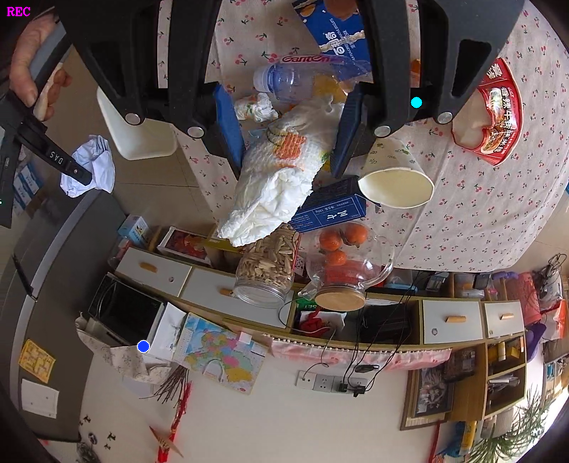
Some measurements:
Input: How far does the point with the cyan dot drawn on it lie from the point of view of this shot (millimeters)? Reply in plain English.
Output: The point with the cyan dot drawn on it has a depth from the camera of 60mm.
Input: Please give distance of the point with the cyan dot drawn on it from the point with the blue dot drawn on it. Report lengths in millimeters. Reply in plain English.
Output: The point with the cyan dot drawn on it and the point with the blue dot drawn on it sit about 1004mm from each other.
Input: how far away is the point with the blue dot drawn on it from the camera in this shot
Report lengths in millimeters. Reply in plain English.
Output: Along the camera's viewing axis, the point with the blue dot drawn on it is 641mm out.
